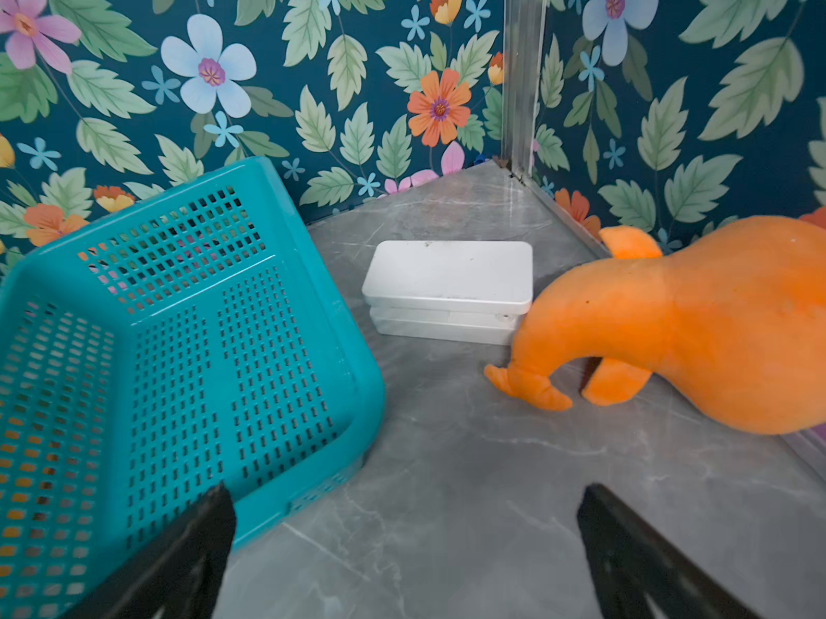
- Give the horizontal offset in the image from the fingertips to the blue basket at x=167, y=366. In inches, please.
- 9.3 in left
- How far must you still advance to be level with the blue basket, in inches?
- 9.0 in
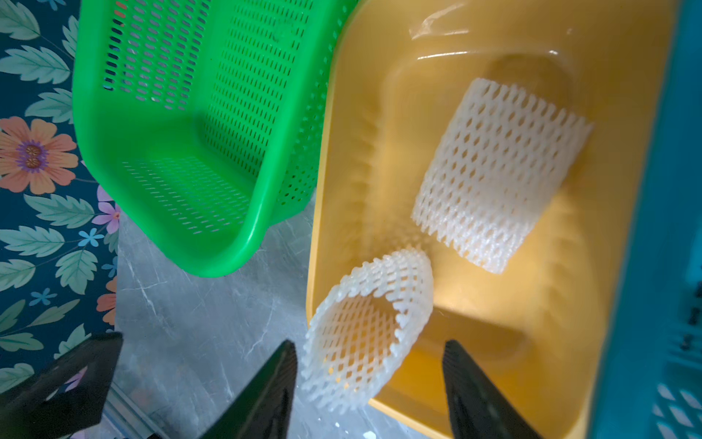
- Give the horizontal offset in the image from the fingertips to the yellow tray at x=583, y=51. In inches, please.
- 4.9 in right
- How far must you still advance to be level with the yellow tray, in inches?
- 3.9 in
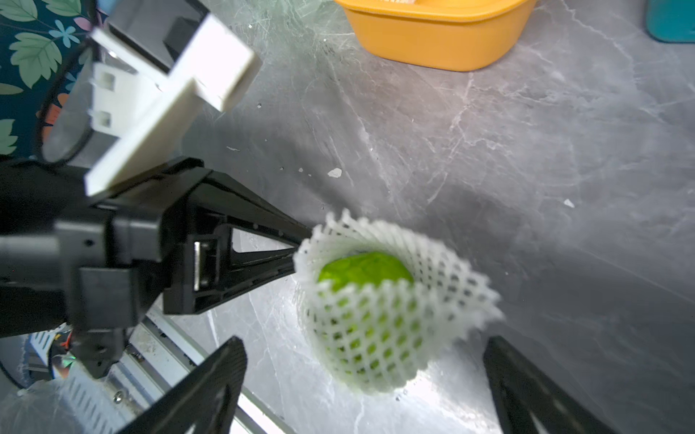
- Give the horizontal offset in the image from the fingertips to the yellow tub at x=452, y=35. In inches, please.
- 2.4 in right
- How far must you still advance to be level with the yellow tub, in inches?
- 5.2 in
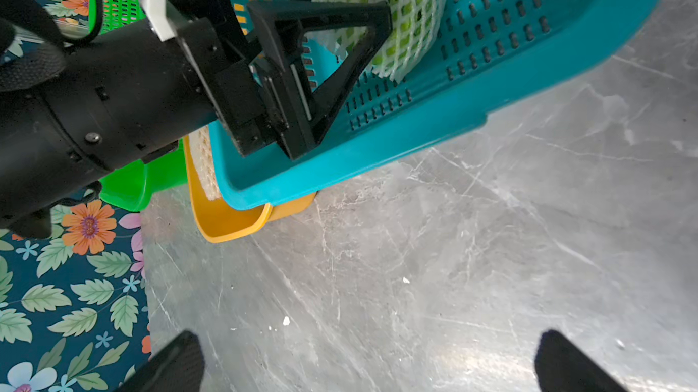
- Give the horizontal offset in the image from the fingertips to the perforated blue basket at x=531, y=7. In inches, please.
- 4.0 in right
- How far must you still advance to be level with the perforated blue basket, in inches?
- 6.2 in
